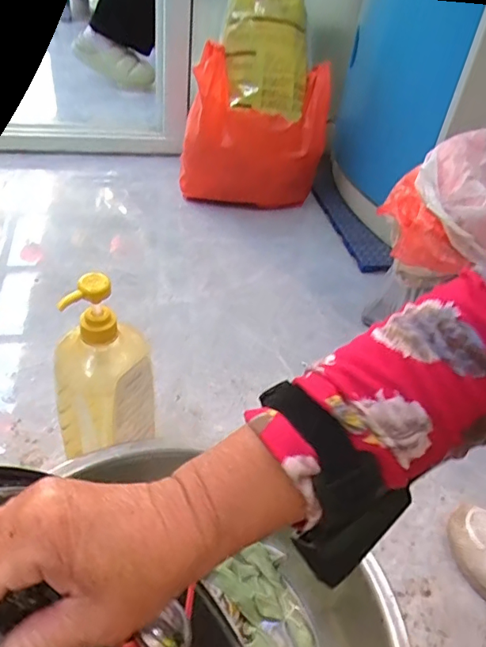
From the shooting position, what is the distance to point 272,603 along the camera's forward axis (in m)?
0.519

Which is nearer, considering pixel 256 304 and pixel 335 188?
pixel 256 304

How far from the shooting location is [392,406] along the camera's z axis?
256 millimetres

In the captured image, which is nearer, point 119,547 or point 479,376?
point 119,547

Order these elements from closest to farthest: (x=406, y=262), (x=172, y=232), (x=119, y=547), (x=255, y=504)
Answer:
(x=119, y=547) < (x=255, y=504) < (x=406, y=262) < (x=172, y=232)

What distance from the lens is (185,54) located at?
133.5 centimetres

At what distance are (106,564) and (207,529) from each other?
4.7 cm

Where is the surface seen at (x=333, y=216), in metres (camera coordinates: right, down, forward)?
(0.215, -0.254, 1.234)

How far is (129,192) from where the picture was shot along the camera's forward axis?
1210mm

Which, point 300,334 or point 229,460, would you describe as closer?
point 229,460

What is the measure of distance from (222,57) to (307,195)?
0.361 metres

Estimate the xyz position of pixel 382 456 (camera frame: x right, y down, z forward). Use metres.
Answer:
(0.069, 0.066, 0.255)

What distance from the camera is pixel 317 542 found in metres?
0.288

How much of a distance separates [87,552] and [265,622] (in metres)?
0.358

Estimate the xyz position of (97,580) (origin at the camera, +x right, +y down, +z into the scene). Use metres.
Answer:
(-0.061, 0.108, 0.219)

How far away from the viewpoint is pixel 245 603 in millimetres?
511

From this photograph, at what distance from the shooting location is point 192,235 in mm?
1132

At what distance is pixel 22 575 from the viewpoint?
0.214 metres

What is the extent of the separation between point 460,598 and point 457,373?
43.7 cm

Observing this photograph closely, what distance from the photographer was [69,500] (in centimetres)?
23.1

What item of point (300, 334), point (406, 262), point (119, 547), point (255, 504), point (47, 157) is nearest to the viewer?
point (119, 547)

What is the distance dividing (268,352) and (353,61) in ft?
3.048
